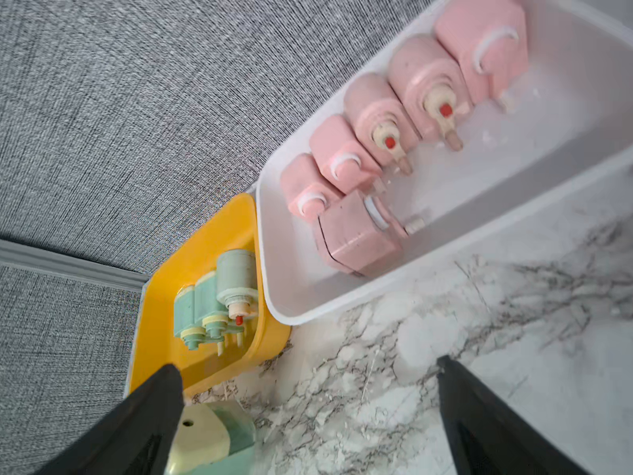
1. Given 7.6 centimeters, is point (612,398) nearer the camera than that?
nope
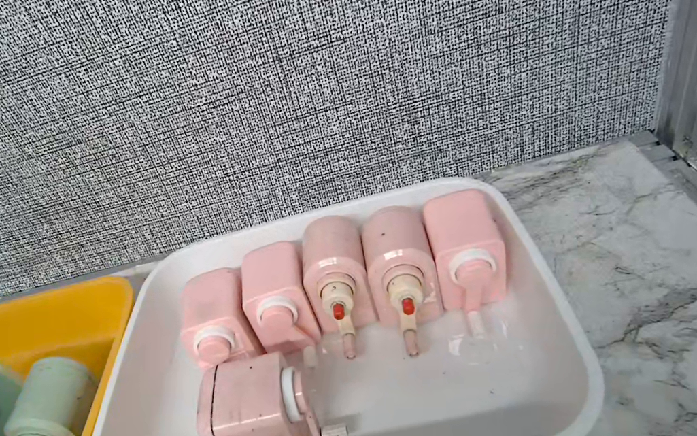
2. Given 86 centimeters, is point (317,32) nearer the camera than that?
yep
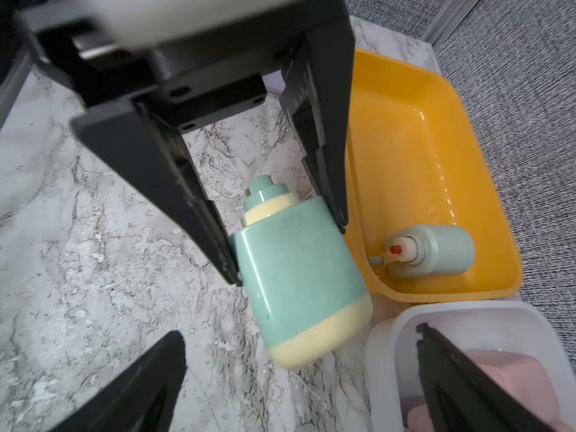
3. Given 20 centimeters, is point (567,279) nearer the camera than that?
nope
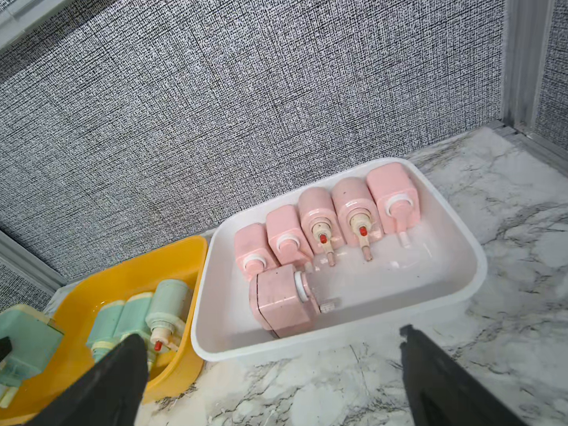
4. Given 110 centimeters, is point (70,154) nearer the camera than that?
yep
